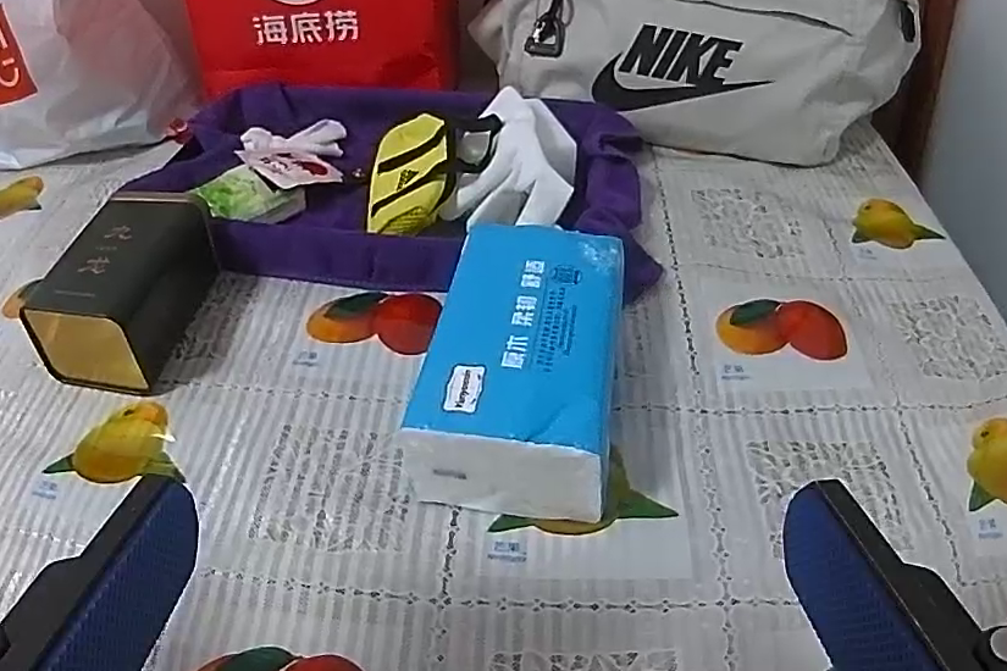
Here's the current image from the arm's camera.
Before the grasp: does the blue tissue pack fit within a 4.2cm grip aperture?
no
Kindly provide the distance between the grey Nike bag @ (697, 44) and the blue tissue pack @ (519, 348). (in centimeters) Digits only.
33.9
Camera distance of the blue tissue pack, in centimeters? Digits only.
34.9
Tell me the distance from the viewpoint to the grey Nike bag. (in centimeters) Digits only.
56.2
